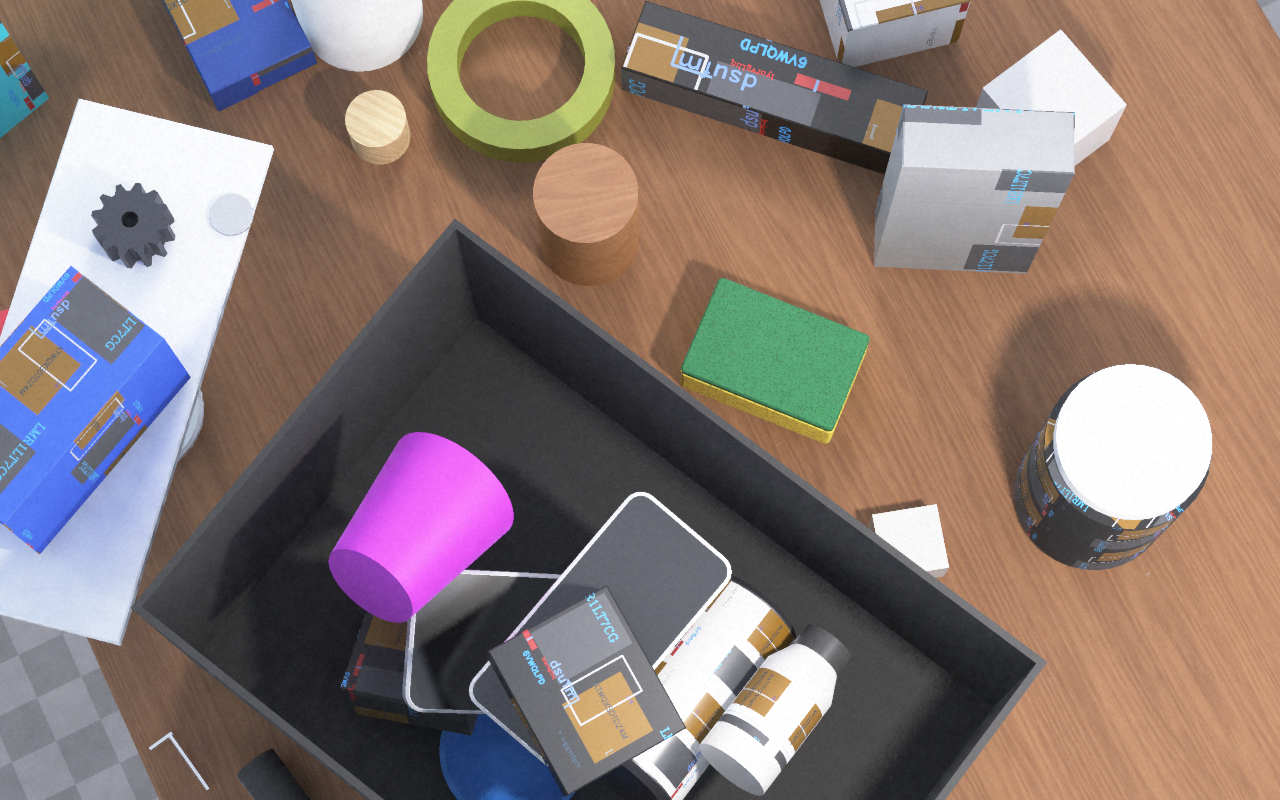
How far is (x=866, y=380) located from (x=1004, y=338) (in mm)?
85

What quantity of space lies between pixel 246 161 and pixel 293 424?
178 mm

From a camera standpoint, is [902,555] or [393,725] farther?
[393,725]

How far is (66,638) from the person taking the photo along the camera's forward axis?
7.467ft

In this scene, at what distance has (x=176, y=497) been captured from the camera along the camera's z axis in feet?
4.868

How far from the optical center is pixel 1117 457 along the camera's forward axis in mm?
1339

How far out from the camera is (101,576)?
1361mm

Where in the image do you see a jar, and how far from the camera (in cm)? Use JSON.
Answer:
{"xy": [1113, 466], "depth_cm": 133.8}

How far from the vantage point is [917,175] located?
1356 millimetres

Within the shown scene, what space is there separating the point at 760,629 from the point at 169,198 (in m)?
0.399

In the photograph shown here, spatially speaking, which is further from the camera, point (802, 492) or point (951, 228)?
point (951, 228)

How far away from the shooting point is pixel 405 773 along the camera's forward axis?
144.1 centimetres

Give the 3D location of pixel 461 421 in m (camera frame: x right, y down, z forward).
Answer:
(-0.103, 0.012, 1.491)

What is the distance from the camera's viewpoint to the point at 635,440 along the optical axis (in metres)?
1.488

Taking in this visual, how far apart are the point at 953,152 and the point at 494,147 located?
0.301 m

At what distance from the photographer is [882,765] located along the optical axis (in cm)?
144.1

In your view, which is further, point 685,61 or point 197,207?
point 685,61

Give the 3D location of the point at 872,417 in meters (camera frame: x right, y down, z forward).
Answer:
(0.135, 0.010, 1.493)
